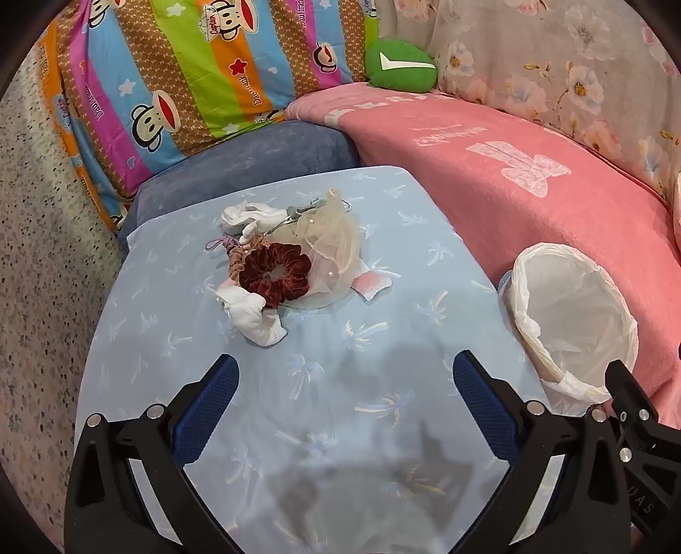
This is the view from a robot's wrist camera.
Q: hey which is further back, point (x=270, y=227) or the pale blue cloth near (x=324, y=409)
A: point (x=270, y=227)
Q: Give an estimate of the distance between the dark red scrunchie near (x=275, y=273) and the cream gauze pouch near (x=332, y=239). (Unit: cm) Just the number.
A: 8.0
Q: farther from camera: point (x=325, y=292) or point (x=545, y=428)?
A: point (x=325, y=292)
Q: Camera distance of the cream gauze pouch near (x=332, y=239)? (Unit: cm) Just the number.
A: 31.2
